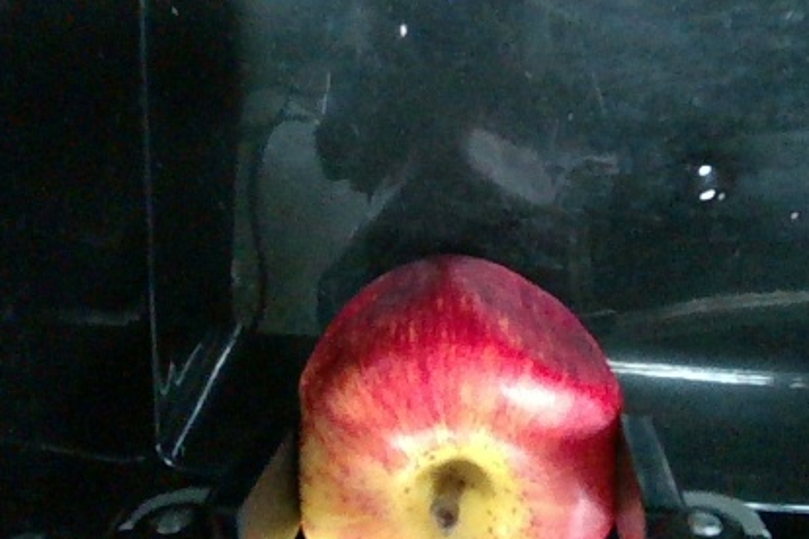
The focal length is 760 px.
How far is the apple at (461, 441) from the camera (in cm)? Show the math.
Actual size ≈ 6.0 cm
Endpoints: (301, 441), (618, 441)
Size in the image = 618 − 301 = 317 px
Depth = focal length × actual size / size in the image = 760 × 6.0 / 317 = 14.4 cm
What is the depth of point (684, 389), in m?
0.23
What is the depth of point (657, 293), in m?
0.22
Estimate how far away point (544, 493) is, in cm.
14.1
